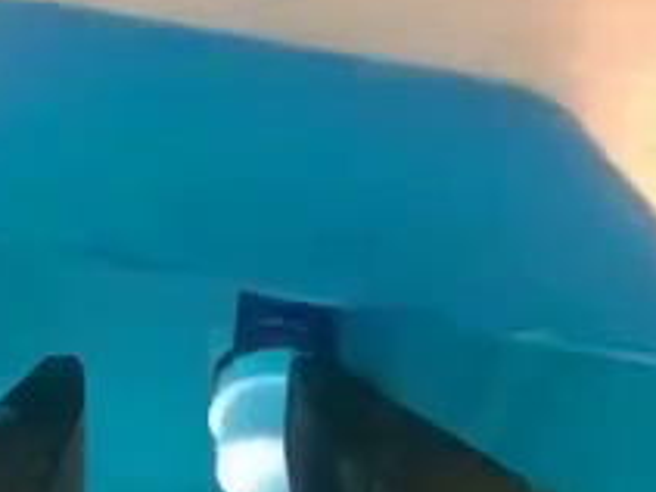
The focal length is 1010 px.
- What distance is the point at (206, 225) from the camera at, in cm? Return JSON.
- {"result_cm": 9.3}
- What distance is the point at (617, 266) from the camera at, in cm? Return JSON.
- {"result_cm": 10.7}
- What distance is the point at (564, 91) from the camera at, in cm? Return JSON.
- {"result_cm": 15.4}
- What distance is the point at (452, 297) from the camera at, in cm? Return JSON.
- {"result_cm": 9.2}
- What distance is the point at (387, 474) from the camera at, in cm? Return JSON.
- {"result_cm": 7.9}
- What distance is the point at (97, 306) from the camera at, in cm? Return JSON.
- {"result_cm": 17.5}
